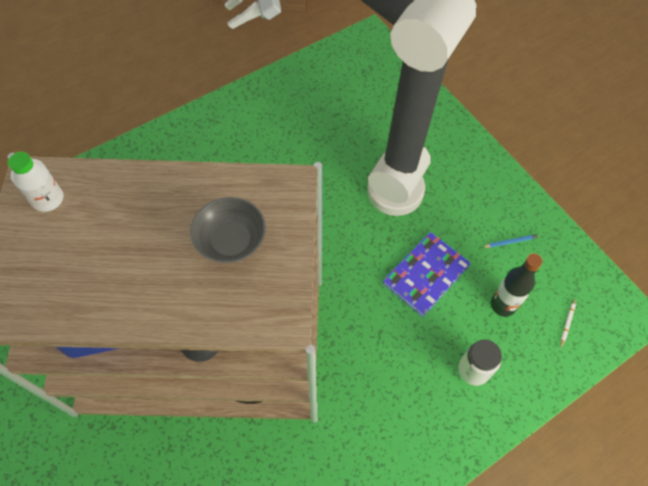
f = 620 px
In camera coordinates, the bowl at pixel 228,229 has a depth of 3.1 ft.
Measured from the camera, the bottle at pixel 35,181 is 2.9 ft away.
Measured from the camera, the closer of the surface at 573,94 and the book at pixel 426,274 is the book at pixel 426,274.
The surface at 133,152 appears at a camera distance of 5.2 ft.
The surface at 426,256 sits 4.7 ft from the camera.
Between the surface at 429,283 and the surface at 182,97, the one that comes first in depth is the surface at 429,283.
